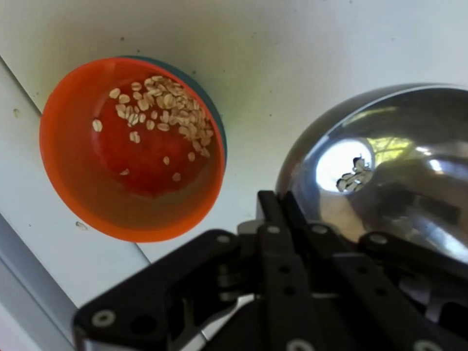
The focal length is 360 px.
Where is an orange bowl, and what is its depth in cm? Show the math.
Position in the image: (135, 216)
Opposite edges: (132, 57), (132, 241)
Size in the image = 241 − 57 = 184 px
Actual size ≈ 11.7 cm
Depth = focal length × actual size / size in the image = 360 × 11.7 / 184 = 22.9 cm
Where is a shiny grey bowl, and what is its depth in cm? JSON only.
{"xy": [426, 137], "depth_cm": 17.8}
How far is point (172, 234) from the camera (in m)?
0.23
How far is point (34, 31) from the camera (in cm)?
26.3
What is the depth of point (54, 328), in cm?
38.2
